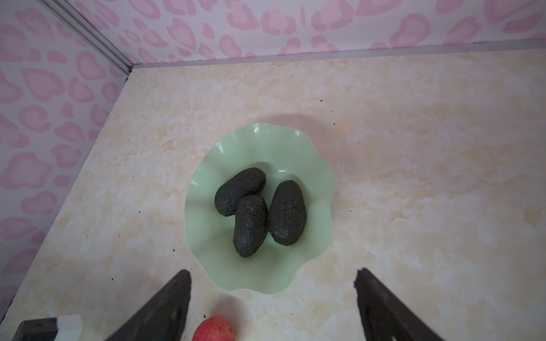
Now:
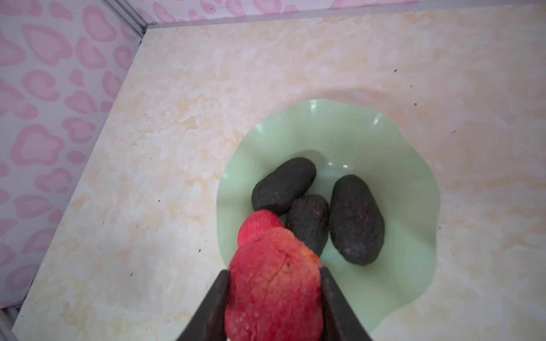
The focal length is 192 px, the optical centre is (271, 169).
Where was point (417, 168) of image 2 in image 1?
[322, 167]
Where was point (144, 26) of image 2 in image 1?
[130, 66]
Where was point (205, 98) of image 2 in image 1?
[181, 124]
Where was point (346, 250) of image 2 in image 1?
[276, 232]
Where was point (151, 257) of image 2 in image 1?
[131, 261]
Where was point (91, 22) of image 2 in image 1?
[83, 64]
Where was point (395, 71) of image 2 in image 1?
[321, 101]
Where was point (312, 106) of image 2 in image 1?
[256, 128]
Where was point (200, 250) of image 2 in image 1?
[174, 249]
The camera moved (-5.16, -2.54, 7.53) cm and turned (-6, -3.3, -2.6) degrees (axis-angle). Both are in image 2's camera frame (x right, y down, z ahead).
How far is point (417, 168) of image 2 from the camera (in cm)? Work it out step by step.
Same point in image 1: (322, 167)
Lens distortion: small
Without the rotation = (322, 167) rotated by (6, 3.3, 2.6) degrees = (335, 149)
Disparity in x = 335 − 417 = -82 px
Pixels from centre = 335 − 271 = 64 px
Depth = (focal length × move right − pixels from centre × move ahead) / disparity = (192 × (-5.16) − 64 × 7.53) / (-82) = (-990.72 − 481.92) / (-82) = -1472.64 / (-82) = 18.0 cm
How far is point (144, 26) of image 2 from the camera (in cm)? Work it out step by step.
Same point in image 1: (130, 66)
Lens distortion: small, but non-square pixels can throw off triangulation
Depth ≈ 54.7 cm
